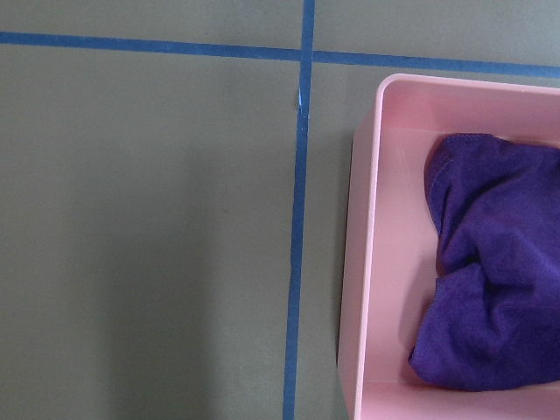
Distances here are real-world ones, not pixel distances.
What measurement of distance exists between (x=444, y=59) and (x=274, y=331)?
0.282 meters

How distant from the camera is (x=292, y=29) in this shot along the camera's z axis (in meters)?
0.353

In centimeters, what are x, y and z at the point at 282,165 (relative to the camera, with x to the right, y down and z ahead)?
(0.1, -3.7, 35.2)

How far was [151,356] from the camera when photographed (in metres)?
0.346

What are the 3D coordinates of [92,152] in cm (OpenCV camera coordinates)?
(-16.1, -4.8, 34.4)

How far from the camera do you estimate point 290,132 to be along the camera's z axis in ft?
1.155

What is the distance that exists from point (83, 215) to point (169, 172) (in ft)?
0.265

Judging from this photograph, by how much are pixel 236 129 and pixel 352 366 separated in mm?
210

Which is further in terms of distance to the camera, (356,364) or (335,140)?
(335,140)

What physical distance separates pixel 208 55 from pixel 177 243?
165 millimetres

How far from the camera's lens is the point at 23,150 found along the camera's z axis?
34.1cm

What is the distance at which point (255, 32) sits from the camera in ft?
1.153

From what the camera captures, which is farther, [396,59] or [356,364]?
[396,59]

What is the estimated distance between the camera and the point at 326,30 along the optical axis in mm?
354

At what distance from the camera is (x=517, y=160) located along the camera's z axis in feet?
1.140

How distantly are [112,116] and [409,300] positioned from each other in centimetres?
30.3

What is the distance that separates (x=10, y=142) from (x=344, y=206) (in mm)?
290

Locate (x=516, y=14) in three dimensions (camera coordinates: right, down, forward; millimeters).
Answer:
(212, -175, 362)

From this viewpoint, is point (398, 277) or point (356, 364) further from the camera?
point (398, 277)

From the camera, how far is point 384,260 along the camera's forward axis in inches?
13.92

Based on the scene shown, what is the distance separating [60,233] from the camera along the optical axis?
1.124 feet
